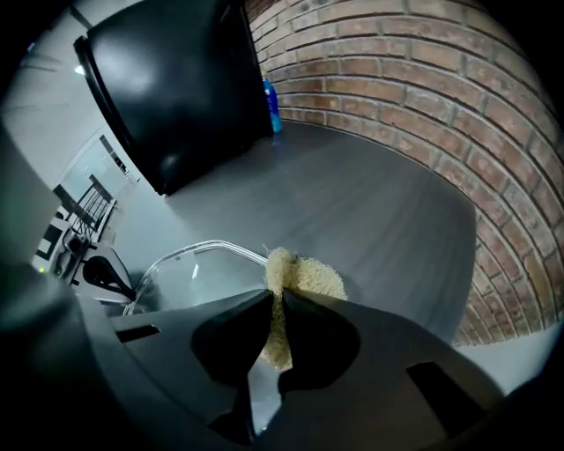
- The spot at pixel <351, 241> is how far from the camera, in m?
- about 0.151m
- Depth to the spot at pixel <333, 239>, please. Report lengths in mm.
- about 157mm
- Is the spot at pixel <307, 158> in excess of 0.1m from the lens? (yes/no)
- yes
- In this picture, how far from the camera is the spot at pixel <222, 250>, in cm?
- about 17.0cm
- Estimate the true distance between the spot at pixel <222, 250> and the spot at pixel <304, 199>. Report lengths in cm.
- about 14.3cm
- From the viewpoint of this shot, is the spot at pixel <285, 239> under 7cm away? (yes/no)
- no
